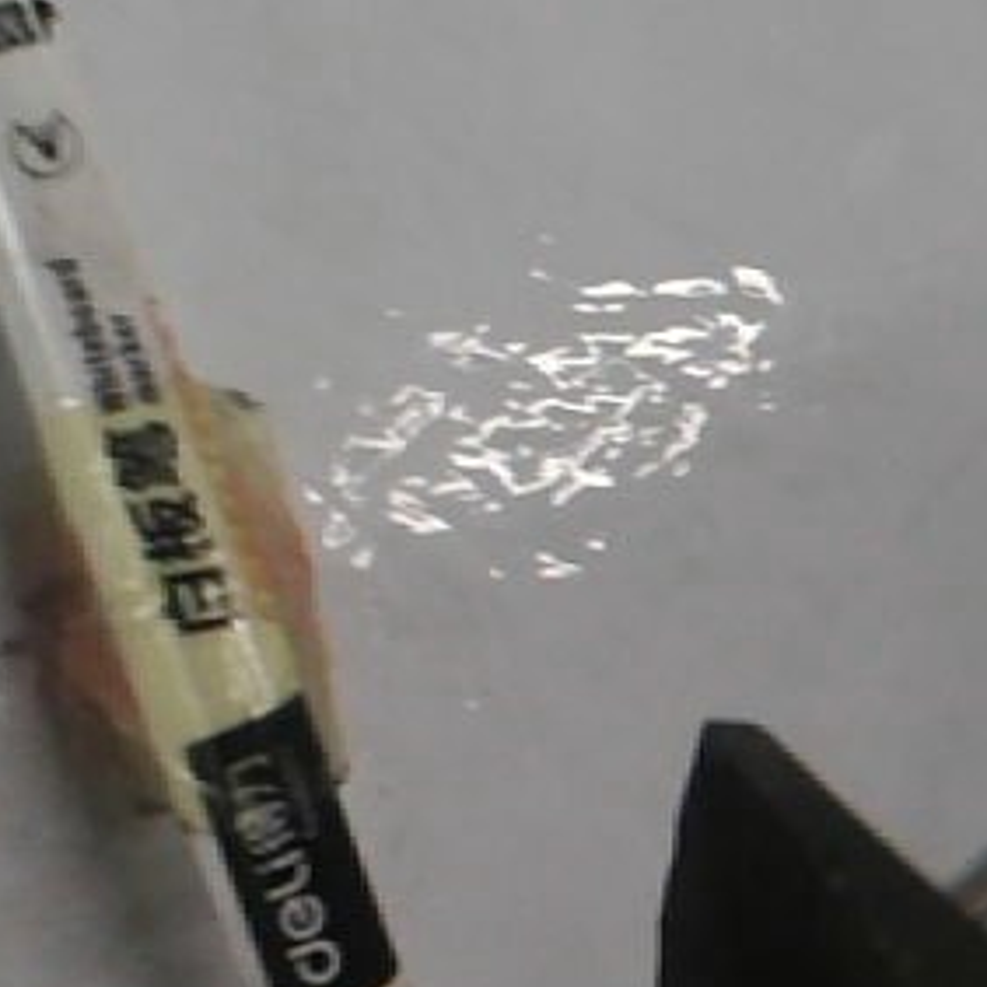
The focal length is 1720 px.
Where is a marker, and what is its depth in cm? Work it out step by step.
Position in the image: (131, 453)
Edges: (110, 632), (258, 578)
Size in pixels = √((258 - 110)² + (632 - 578)²) = 158 px
Real size ≈ 1.5 cm
Depth = focal length · real size / size in pixels = 1720 · 1.5 / 158 = 16.3 cm
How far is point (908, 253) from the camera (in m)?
0.251
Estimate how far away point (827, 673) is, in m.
0.229
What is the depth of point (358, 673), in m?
0.194
